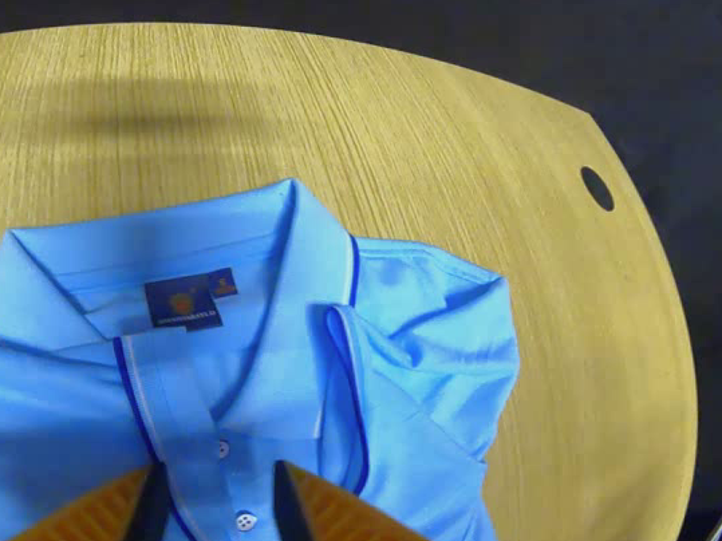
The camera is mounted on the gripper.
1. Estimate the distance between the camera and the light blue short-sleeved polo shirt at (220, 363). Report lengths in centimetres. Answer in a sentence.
Looking through the camera, the light blue short-sleeved polo shirt at (220, 363) is about 16.4 cm away.
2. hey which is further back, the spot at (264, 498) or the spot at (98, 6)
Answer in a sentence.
From the camera's viewpoint, the farther of the spot at (264, 498) and the spot at (98, 6) is the spot at (98, 6).
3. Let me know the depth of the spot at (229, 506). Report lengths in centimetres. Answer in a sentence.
The range from the camera to the spot at (229, 506) is 13.0 cm.
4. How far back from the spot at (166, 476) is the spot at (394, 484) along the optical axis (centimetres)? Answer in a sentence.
Seen from the camera, the spot at (394, 484) lies further off than the spot at (166, 476) by about 5.0 cm.
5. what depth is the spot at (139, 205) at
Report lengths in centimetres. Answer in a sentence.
Relative to the camera, the spot at (139, 205) sits at a depth of 18.1 cm.
